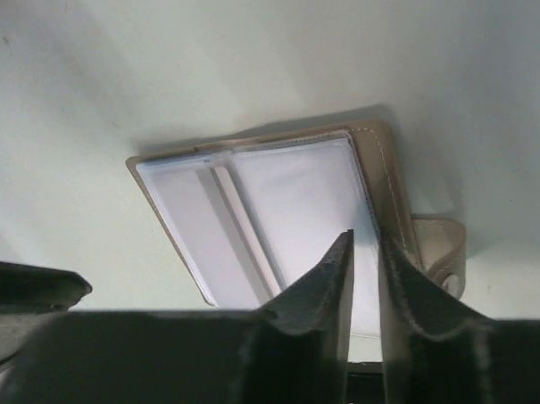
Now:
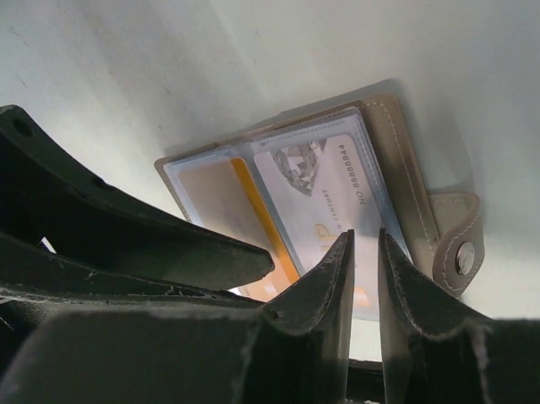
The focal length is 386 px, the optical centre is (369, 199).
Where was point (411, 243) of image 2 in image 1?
hidden
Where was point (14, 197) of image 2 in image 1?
out of view
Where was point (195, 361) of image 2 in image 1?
on the gripper
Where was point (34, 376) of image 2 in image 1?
on the gripper
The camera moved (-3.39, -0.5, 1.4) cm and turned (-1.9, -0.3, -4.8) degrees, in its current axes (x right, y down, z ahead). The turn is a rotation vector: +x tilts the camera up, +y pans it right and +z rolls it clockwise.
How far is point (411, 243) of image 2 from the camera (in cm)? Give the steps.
Same point in image 1: hidden, so can't triangulate
Depth ≈ 15.4 cm
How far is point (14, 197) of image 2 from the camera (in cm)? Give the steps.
Same point in image 1: out of view, so can't triangulate
Depth ≈ 14.3 cm
